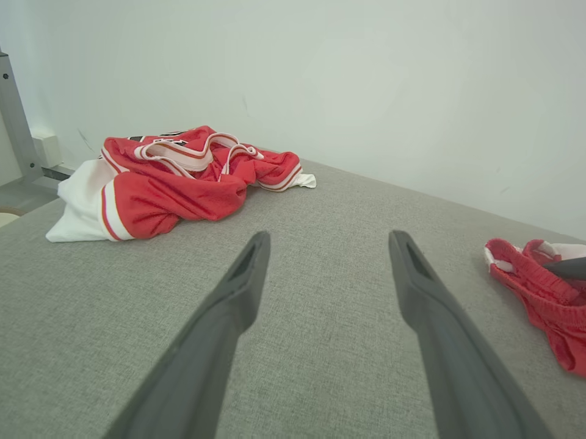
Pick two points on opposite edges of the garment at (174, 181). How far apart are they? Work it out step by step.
True size ≈ 24.8 cm
Endpoints: (60, 196), (300, 166)
Size in the image = √((300 − 60)² + (196 − 166)²) = 242 px
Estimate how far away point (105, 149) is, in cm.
29.2
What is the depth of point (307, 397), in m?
0.19
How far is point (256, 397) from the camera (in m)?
0.18
